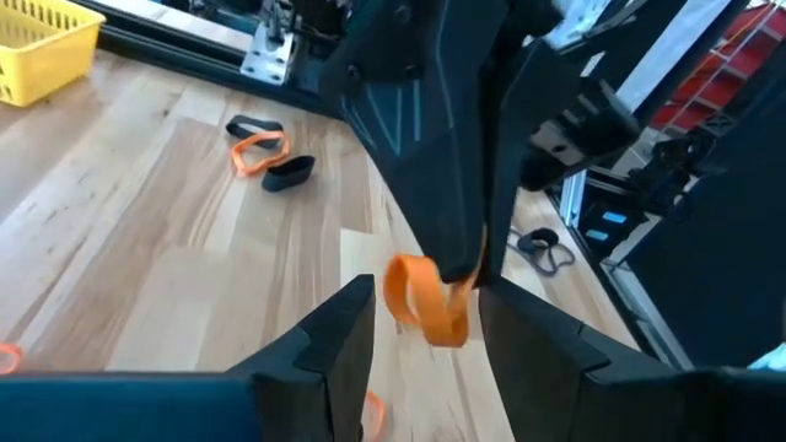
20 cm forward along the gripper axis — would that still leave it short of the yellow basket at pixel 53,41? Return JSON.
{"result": true}
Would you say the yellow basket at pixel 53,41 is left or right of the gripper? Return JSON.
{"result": "left"}
